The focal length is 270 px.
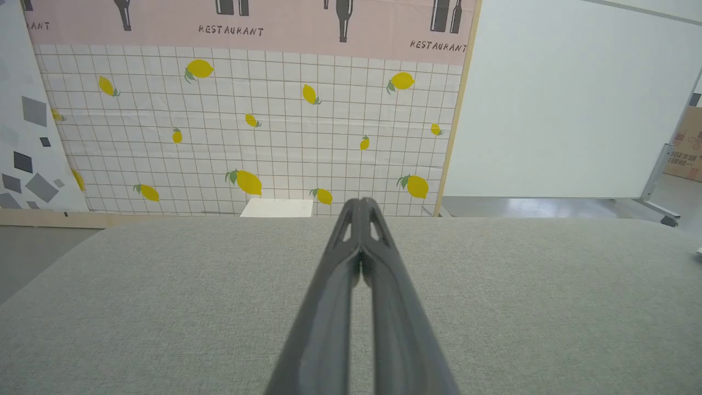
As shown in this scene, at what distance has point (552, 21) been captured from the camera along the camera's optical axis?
0.906 meters

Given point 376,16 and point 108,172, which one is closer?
point 376,16

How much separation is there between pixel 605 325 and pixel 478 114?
0.915 m

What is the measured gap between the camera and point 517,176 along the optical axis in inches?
45.43

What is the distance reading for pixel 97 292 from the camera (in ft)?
0.913

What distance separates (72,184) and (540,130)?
1.744 metres

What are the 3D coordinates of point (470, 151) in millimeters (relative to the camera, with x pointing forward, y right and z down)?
(1090, 493, -150)

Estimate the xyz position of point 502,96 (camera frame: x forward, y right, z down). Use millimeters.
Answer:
(1004, 580, -346)

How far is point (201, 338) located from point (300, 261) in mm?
129

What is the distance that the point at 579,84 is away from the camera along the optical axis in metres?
1.003

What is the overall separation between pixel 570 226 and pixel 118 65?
1.159m

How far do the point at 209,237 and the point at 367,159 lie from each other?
616 millimetres

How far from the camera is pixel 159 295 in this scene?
0.904 ft

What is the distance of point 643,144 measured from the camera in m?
1.127

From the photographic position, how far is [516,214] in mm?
1244

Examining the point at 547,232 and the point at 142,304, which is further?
the point at 547,232

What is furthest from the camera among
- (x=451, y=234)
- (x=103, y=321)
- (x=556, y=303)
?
(x=451, y=234)

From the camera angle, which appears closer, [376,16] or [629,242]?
[629,242]

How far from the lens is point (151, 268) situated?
31.3 centimetres

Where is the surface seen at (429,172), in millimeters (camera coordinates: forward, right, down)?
(943, 283, -54)

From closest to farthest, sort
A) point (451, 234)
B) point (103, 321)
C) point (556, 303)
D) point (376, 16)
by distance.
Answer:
point (103, 321) → point (556, 303) → point (451, 234) → point (376, 16)

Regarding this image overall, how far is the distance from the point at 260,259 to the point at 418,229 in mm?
232

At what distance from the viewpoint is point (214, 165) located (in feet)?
2.914
